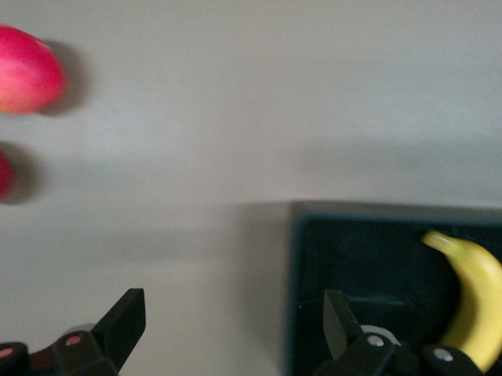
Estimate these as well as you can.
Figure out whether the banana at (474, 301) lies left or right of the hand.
right
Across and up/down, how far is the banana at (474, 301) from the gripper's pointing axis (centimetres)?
right by 24.1 and down by 6.5
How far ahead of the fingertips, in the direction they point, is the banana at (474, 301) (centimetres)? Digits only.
14.5
